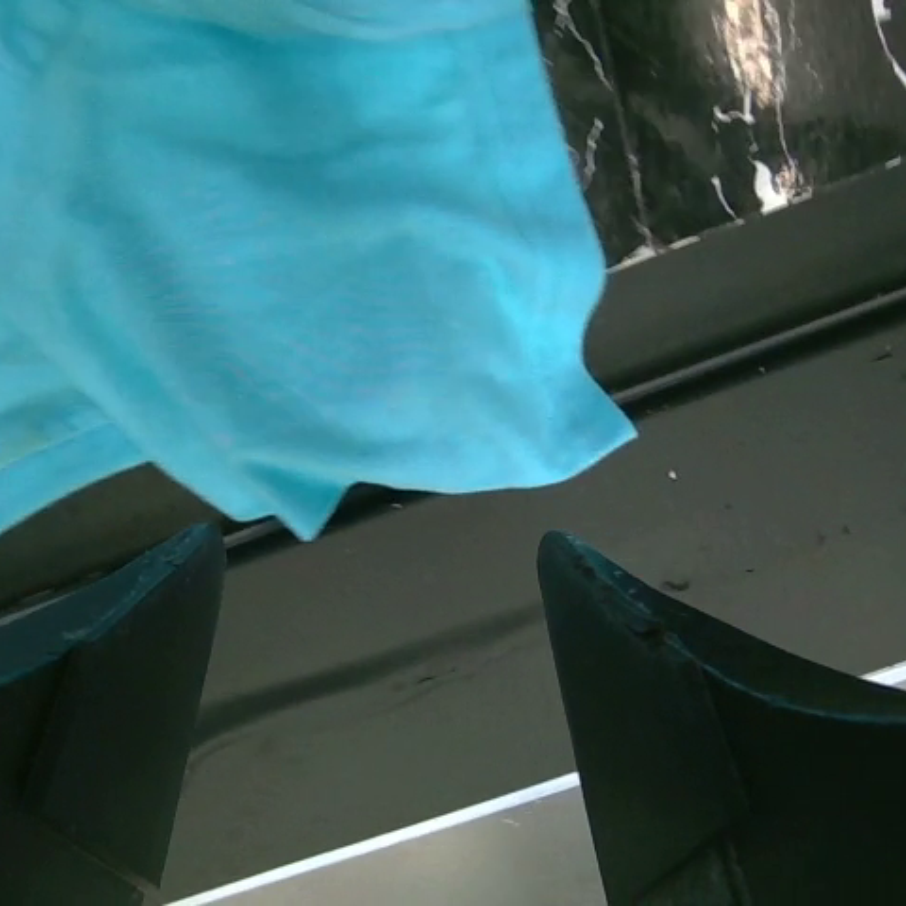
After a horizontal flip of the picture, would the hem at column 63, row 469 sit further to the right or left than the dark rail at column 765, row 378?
Right
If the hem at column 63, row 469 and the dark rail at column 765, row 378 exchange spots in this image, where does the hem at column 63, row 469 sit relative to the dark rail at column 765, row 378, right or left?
Right
